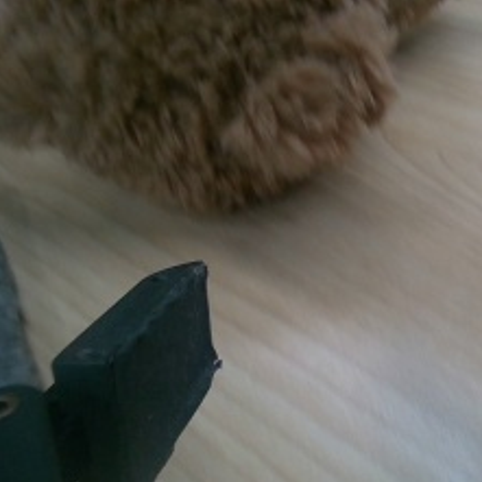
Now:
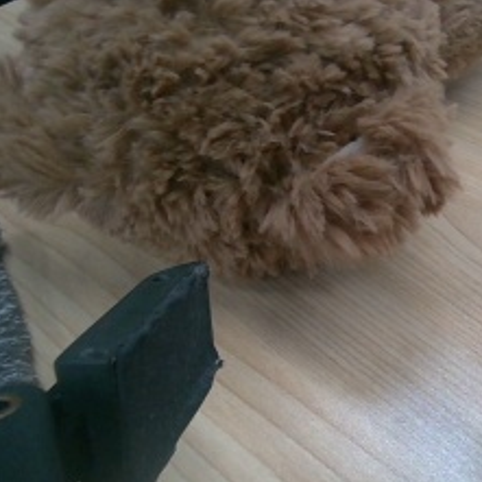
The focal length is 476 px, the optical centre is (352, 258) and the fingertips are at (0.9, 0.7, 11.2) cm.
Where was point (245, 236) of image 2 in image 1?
[210, 157]
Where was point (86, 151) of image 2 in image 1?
[58, 78]
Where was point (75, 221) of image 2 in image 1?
[51, 156]
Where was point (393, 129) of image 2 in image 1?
[335, 42]
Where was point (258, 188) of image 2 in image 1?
[217, 104]
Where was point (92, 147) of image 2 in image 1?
[64, 69]
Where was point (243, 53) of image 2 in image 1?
out of view
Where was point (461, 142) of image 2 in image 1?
[415, 90]
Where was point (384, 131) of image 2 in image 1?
[327, 44]
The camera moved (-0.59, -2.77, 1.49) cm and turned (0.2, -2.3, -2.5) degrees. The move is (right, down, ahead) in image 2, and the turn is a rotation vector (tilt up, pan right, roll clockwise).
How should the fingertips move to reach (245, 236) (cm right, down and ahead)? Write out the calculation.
Same point in image 1: (210, 157)
Lens distortion: small
With the camera's turn undone = (210, 157) rotated by (-0.2, 2.3, 2.5) degrees = (235, 154)
Disparity in y = 154 - 236 = -82 px
Pixels from centre = 154 - 258 = -104 px
Depth = (focal length × move down - pixels from centre × move ahead) / disparity = (476 × (-2.77) - (-104) × 1.49) / (-82) = (-1318.52 - (-154.96)) / (-82) = -1163.56 / (-82) = 14.2 cm
Right of the camera = (x - centre x) × depth / focal length = (245 - 352) × 14.2 / 476 = -3.2 cm
Down from the camera = (y - centre y) × depth / focal length = (236 - 258) × 14.2 / 476 = -0.7 cm
Offset = (right, down, depth) - fingertips = (-3.2, -0.7, 14.2) - (0.9, 0.7, 11.2) = (-4.1, -1.4, 3.0) cm
Between the fingers? no
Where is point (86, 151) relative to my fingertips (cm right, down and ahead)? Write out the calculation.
Same point in image 1: (58, 78)
Lens distortion: small
With the camera's turn undone = (58, 78) rotated by (-0.2, 2.3, 2.5) degrees = (92, 72)
Disparity in y = 72 - 151 = -79 px
Pixels from centre = 72 - 258 = -186 px
Depth = (focal length × move down - pixels from centre × move ahead) / disparity = (476 × (-2.77) - (-186) × 1.49) / (-79) = (-1318.52 - (-277.14)) / (-79) = -1041.38 / (-79) = 13.2 cm
Right of the camera = (x - centre x) × depth / focal length = (86 - 352) × 13.2 / 476 = -7.4 cm
Down from the camera = (y - centre y) × depth / focal length = (151 - 258) × 13.2 / 476 = -3.0 cm
Offset = (right, down, depth) - fingertips = (-7.4, -3.0, 13.2) - (0.9, 0.7, 11.2) = (-8.3, -3.7, 2.0) cm
Between the fingers? no
